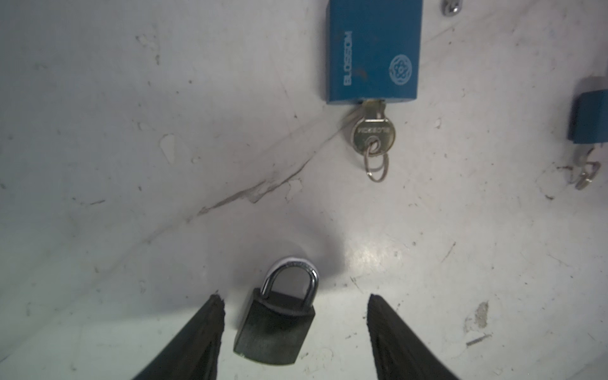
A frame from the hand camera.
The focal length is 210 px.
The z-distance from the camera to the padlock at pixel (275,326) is 4 inches.
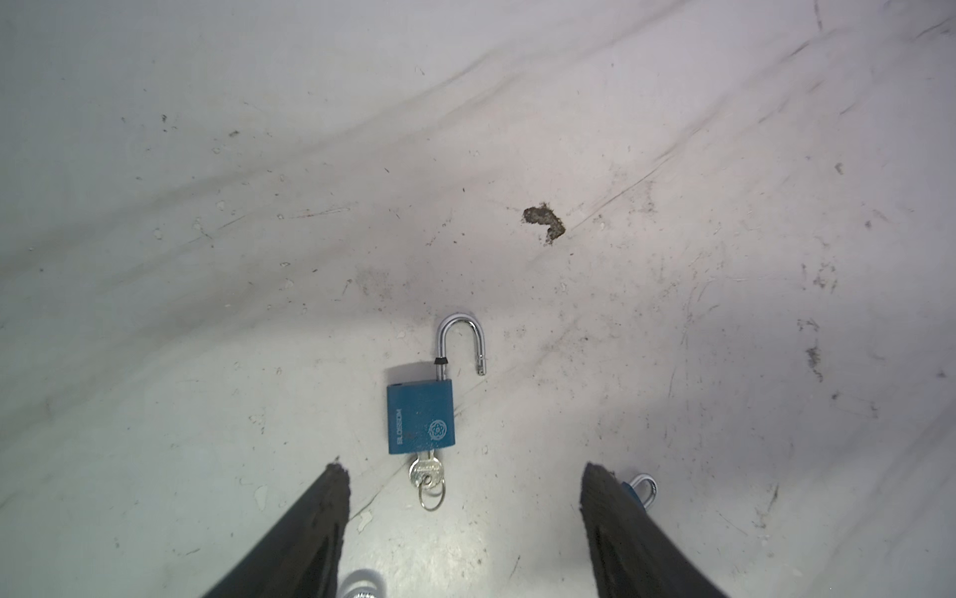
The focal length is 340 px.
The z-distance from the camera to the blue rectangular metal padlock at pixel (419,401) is 7 inches.
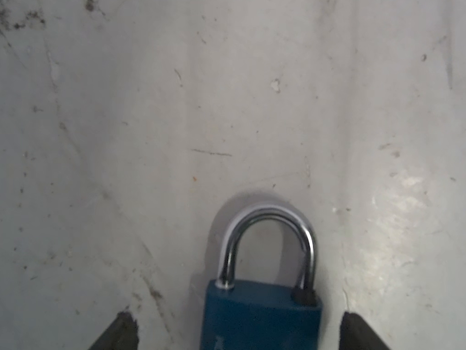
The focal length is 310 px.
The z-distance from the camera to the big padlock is 4 inches.
